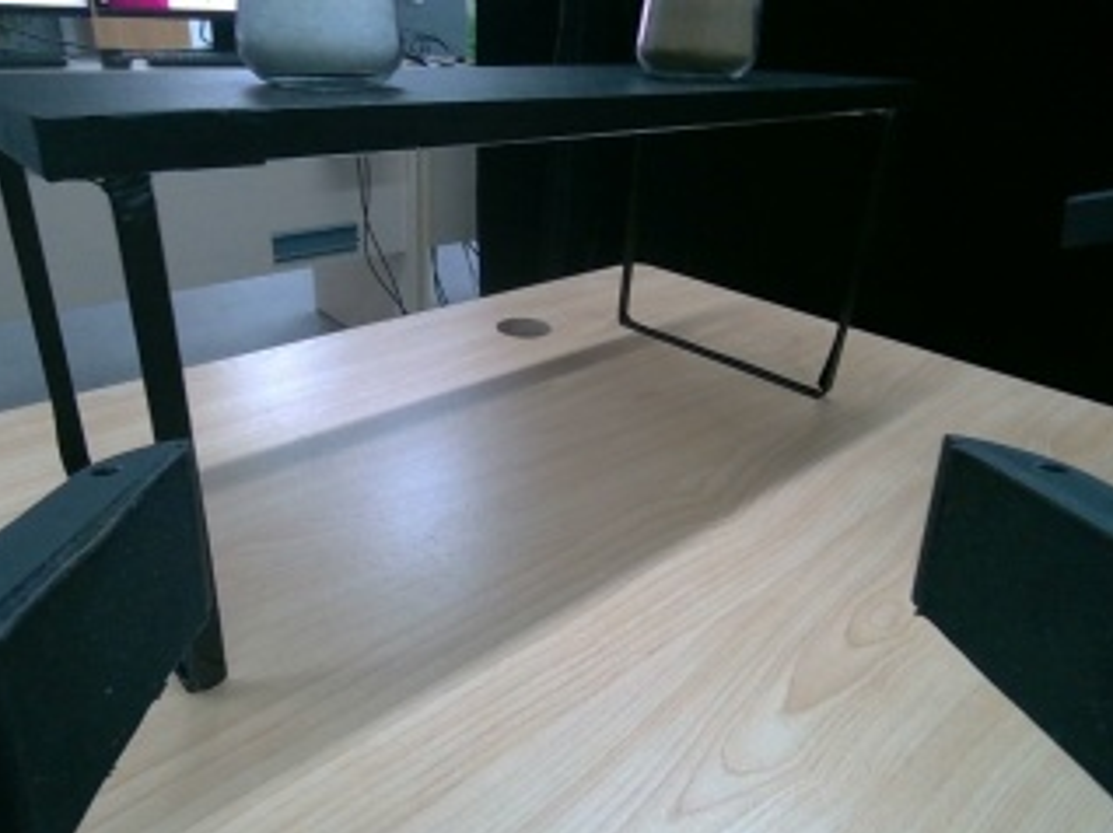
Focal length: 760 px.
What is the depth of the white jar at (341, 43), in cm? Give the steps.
Real span ≈ 6.7 cm
Endpoints: (239, 43), (400, 43)
Apparent span = 400 − 239 = 161 px
Depth = focal length × real span ÷ apparent span = 760 × 6.7 ÷ 161 = 31.6 cm
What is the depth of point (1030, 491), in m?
0.08
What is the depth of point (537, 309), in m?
0.81
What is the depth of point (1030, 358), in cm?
105.7
